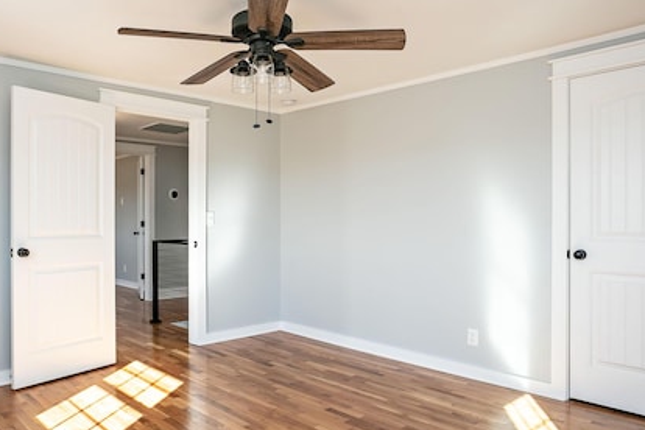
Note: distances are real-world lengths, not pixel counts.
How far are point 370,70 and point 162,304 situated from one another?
4.40 metres

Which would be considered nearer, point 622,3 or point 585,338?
point 622,3

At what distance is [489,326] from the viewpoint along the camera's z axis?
3883mm

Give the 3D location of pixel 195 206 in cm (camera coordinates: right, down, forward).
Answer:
(-120, -8, 472)

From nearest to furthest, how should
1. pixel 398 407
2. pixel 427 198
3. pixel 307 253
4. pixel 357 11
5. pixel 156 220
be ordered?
pixel 357 11 < pixel 398 407 < pixel 427 198 < pixel 307 253 < pixel 156 220

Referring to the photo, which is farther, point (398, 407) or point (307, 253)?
point (307, 253)

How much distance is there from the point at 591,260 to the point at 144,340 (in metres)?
3.81

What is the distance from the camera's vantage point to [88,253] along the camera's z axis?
3.82m

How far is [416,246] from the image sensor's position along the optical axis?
14.1 feet

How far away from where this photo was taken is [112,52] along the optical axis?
337 cm

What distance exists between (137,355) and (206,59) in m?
2.54

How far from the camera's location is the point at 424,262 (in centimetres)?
424

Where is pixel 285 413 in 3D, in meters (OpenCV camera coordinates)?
(-0.23, 1.21, 3.17)

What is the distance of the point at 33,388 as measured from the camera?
3.46 m

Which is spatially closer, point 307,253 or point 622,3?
point 622,3

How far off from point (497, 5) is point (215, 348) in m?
3.51

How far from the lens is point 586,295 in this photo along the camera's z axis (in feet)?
11.4

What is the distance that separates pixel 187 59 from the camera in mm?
3575

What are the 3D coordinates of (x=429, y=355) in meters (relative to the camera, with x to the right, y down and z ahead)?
(0.84, 1.12, 4.22)

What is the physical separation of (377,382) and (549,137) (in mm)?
2078

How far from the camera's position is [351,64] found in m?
3.78

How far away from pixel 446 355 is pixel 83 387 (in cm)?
271

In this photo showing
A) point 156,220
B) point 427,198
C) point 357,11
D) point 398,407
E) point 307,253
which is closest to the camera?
point 357,11
